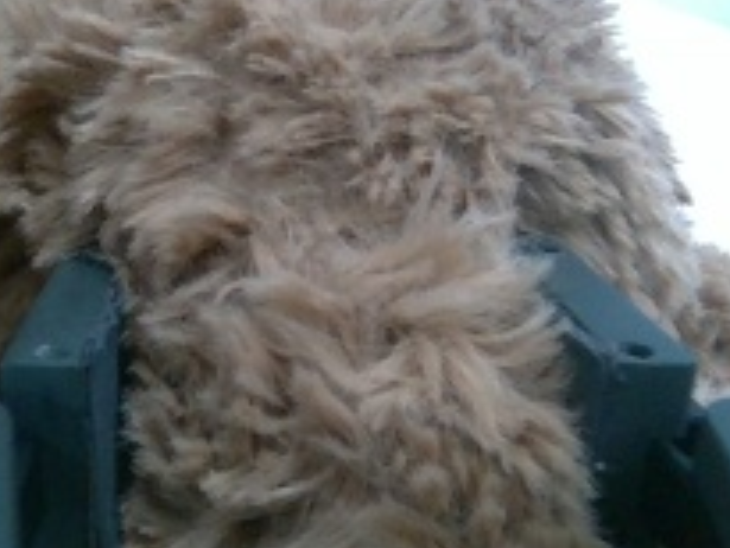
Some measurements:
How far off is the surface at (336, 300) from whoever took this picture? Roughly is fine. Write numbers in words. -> Three inches.
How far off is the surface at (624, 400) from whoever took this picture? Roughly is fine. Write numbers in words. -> Three inches.
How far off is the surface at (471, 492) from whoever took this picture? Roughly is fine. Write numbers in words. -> Three inches.
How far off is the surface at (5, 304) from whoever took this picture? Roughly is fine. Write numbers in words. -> Four inches.
